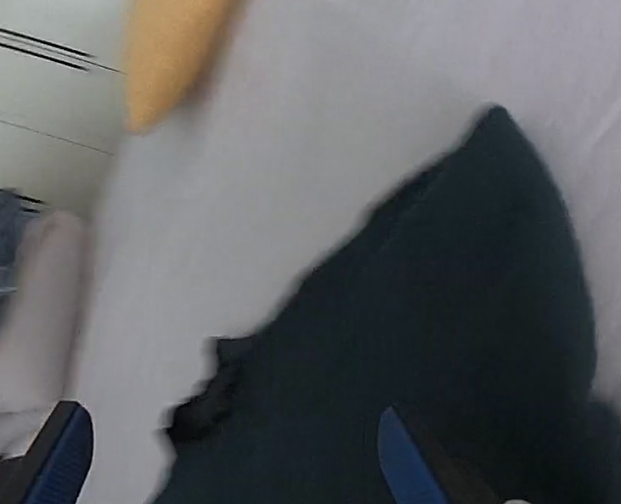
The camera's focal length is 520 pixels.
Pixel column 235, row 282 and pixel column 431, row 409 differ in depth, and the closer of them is pixel column 431, row 409.
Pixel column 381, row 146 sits 27cm from the camera.
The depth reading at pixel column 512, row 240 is 16cm.
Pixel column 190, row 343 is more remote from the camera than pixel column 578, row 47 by 28cm.
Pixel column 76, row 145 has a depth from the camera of 210cm.
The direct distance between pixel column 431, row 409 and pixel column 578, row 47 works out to 14cm.
